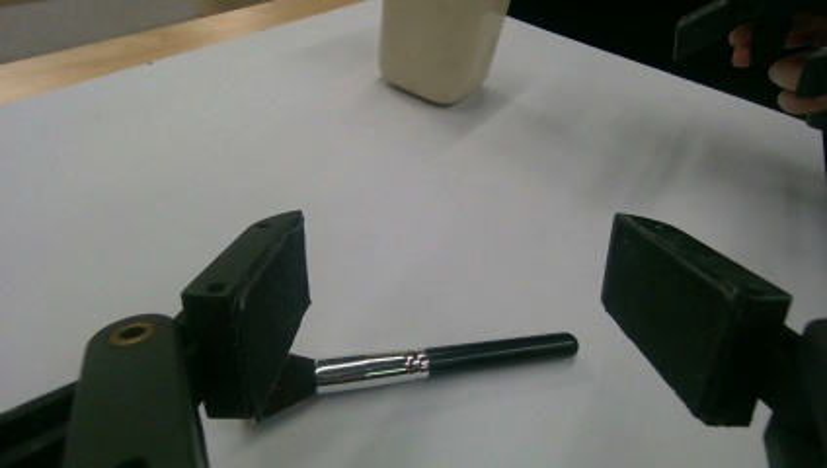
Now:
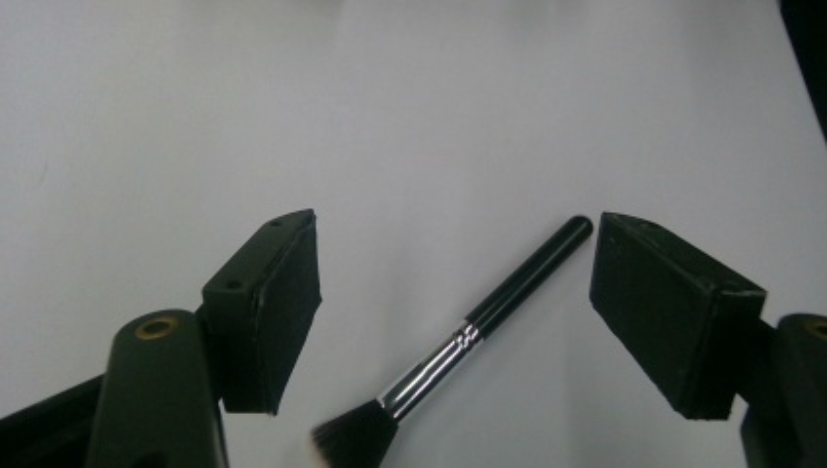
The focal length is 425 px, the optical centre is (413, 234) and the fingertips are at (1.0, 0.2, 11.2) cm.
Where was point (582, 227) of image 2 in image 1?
[566, 343]
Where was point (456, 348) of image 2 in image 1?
[402, 362]
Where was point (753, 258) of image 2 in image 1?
out of view
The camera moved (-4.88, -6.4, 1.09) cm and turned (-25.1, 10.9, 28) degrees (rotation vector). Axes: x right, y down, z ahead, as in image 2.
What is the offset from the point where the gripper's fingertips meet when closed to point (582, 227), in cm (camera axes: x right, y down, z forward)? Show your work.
Same point in image 1: (566, 343)
Lens distortion: small
Without the rotation = (566, 343) rotated by (25.1, -10.9, -28) degrees = (470, 97)
Disparity in y = 97 - 227 = -130 px
Pixels from centre = 97 - 234 = -137 px
Depth = (focal length * move down - pixels from centre * move ahead) / disparity = (425 * (-6.4) - (-137) * 1.09) / (-130) = (-2720 - (-149.33)) / (-130) = -2570.67 / (-130) = 19.8 cm
Right of the camera = (x - centre x) * depth / focal length = (582 - 413) * 19.8 / 425 = 7.9 cm
Down from the camera = (y - centre y) * depth / focal length = (227 - 234) * 19.8 / 425 = -0.3 cm
Offset = (right, down, depth) - fingertips = (7.9, -0.3, 19.8) - (1.0, 0.2, 11.2) = (6.9, -0.5, 8.6) cm
Between the fingers? no
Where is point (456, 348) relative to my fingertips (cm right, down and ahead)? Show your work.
Same point in image 1: (402, 362)
Lens distortion: small
Without the rotation = (402, 362) rotated by (25.1, -10.9, -28) degrees = (339, 189)
Disparity in y = 189 - 348 = -159 px
Pixels from centre = 189 - 234 = -45 px
Depth = (focal length * move down - pixels from centre * move ahead) / disparity = (425 * (-6.4) - (-45) * 1.09) / (-159) = (-2720 - (-49.05)) / (-159) = -2670.95 / (-159) = 16.8 cm
Right of the camera = (x - centre x) * depth / focal length = (456 - 413) * 16.8 / 425 = 1.7 cm
Down from the camera = (y - centre y) * depth / focal length = (348 - 234) * 16.8 / 425 = 4.5 cm
Offset = (right, down, depth) - fingertips = (1.7, 4.5, 16.8) - (1.0, 0.2, 11.2) = (0.7, 4.3, 5.6) cm
Between the fingers? no
